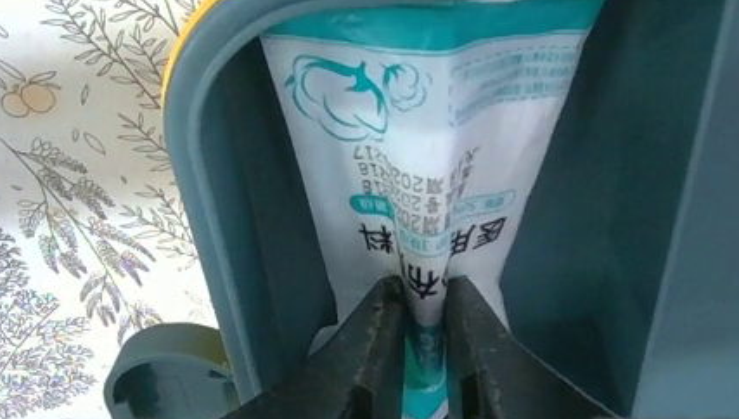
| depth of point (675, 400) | 19.0 centimetres |
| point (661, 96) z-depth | 11.9 centimetres |
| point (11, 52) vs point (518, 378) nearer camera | point (518, 378) |
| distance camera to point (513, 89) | 11.5 centimetres |
